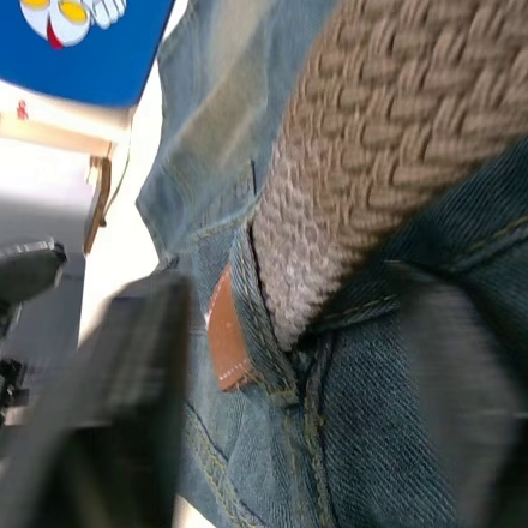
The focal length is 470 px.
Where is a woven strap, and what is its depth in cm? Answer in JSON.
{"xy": [431, 70], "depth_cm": 6.2}
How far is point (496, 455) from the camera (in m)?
0.061
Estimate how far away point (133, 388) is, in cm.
5.9
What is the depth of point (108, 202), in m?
0.773
